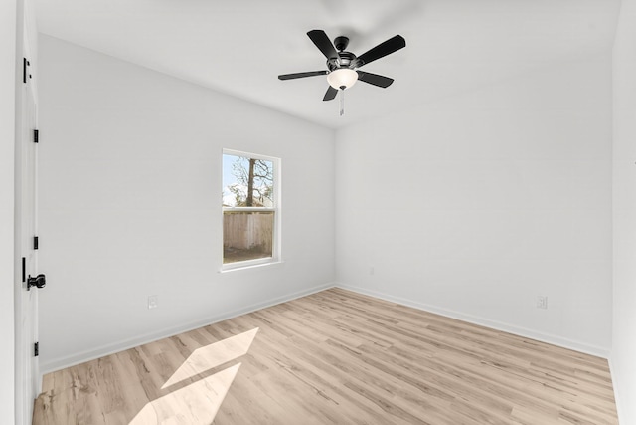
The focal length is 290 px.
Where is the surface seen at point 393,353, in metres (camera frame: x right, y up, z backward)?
(0.69, -1.30, -2.64)

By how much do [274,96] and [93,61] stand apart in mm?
1765

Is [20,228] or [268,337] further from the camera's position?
[268,337]

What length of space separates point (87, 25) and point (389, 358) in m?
3.68

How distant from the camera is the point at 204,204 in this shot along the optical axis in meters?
3.31

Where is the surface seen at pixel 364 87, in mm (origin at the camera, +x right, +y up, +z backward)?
(531, 1438, -3305)

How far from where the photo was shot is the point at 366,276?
4.49 meters

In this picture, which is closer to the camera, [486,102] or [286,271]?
[486,102]

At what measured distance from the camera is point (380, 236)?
4309 millimetres

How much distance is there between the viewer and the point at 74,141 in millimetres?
2447

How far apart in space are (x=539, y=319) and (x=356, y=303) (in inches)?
81.3

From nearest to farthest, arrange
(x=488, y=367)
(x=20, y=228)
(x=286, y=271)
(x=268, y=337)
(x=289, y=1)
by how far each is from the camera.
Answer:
(x=20, y=228) < (x=289, y=1) < (x=488, y=367) < (x=268, y=337) < (x=286, y=271)

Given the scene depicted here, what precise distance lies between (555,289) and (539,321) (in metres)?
0.38

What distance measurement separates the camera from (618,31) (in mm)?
2203

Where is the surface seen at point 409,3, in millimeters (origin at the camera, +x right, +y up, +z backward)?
(640, 1452, -2002)

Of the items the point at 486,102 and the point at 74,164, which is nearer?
the point at 74,164

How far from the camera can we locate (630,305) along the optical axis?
1650 millimetres

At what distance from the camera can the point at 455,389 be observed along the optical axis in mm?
2117

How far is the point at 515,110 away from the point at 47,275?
464cm

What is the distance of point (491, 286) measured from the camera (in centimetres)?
325

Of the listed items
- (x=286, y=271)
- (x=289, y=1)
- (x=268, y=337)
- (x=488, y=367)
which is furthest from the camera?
(x=286, y=271)

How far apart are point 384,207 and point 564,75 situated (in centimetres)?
239

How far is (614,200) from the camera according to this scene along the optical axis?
96.0 inches
